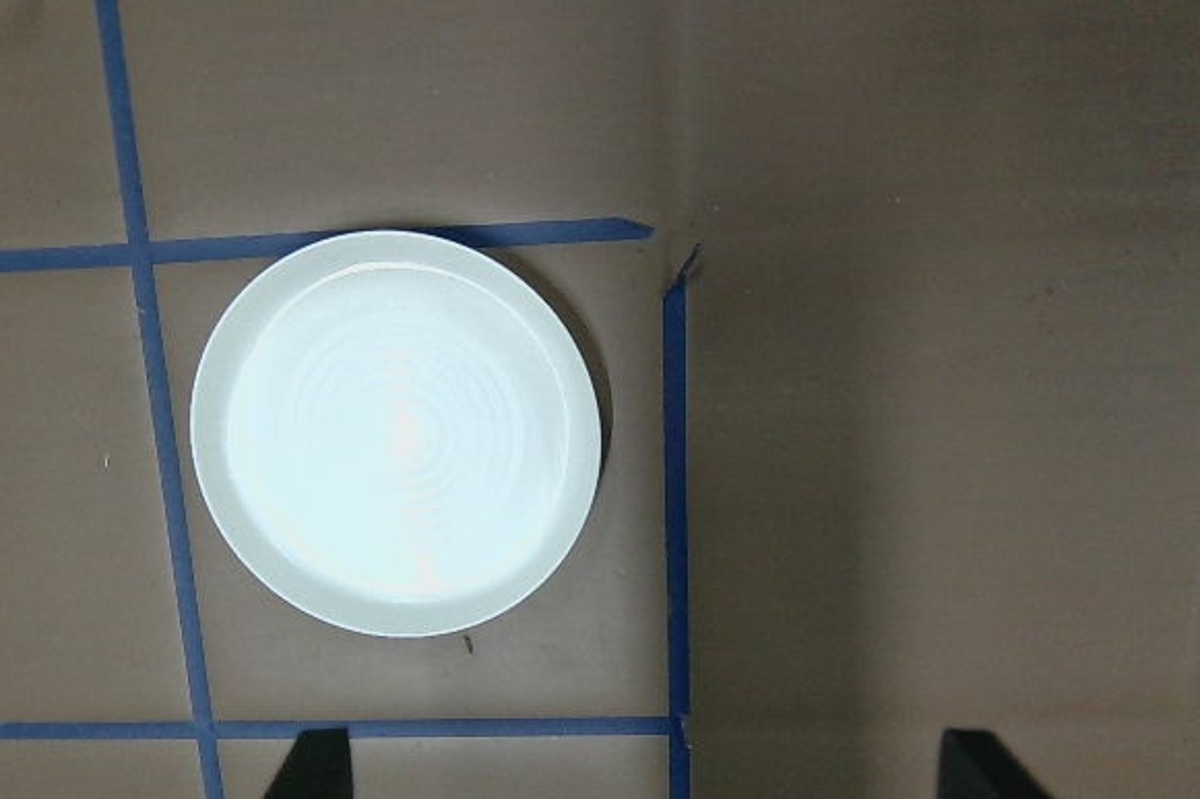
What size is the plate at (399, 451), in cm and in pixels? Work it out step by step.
True size ≈ 18.4 cm
Opposite edges: (191, 433), (600, 433)
Size in the image = 600 - 191 = 409 px
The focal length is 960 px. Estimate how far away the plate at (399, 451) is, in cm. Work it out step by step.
Distance from the camera = focal length · true size / size in the image = 960 · 18.4 / 409 = 43.2 cm
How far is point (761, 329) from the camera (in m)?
0.42
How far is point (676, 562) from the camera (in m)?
0.44
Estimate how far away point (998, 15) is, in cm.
38.1
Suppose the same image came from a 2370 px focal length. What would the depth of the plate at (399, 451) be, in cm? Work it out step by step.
Distance from the camera = focal length · true size / size in the image = 2370 · 18.4 / 409 = 106.6 cm
